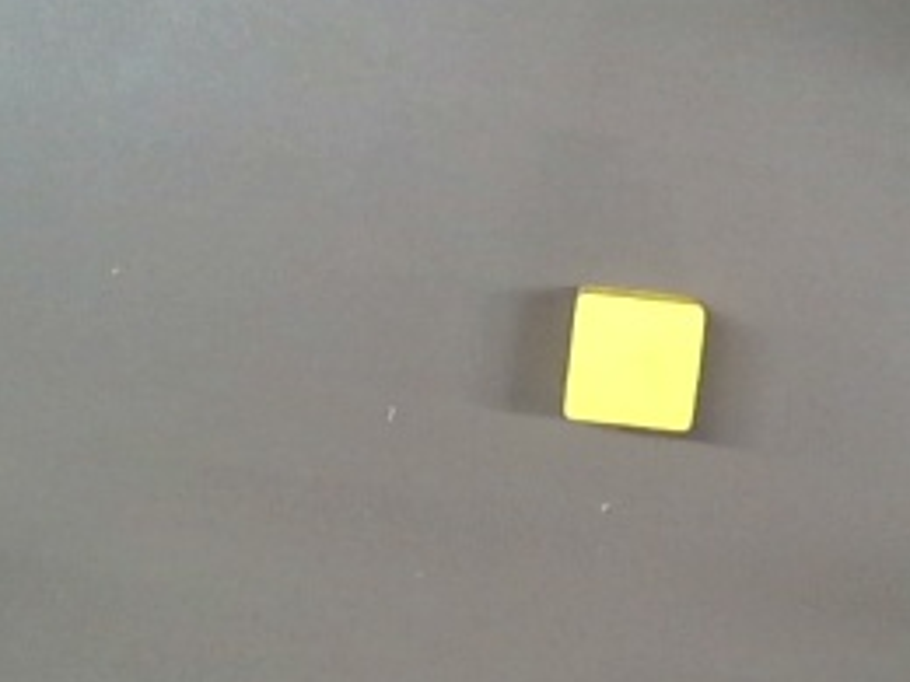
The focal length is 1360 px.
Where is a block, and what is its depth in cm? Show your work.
Position in the image: (635, 337)
Endpoints: (628, 424), (642, 292)
Size in the image = √((642 − 628)² + (424 − 292)²) = 133 px
Actual size ≈ 5.1 cm
Distance from the camera = focal length × actual size / size in the image = 1360 × 5.1 / 133 = 52.2 cm
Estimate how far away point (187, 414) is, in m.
0.574
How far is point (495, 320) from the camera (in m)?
0.567
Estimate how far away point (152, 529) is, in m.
0.581
